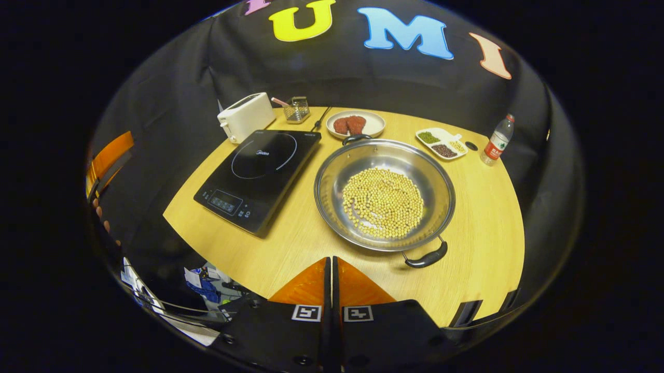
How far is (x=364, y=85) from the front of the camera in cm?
56.5

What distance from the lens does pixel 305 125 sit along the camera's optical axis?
60.9cm

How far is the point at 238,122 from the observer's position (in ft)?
1.593

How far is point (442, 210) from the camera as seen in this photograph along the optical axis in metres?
0.272

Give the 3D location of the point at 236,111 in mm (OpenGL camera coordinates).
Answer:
(-345, 322, -453)

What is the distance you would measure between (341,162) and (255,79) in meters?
0.752

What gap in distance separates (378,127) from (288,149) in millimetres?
331

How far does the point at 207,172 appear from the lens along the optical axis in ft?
1.740

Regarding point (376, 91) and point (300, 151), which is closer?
point (300, 151)

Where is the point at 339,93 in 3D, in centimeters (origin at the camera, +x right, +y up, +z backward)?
(2.7, 50.1, -63.5)

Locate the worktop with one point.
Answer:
[482, 243]

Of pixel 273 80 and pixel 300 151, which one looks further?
pixel 273 80

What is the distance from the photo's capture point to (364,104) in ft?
2.120

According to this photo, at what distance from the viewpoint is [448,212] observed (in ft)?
0.813

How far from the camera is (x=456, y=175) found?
0.381m

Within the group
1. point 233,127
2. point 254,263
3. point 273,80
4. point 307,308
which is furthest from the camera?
point 273,80

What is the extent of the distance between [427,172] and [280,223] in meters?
0.365

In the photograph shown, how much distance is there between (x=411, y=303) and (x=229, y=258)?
387mm
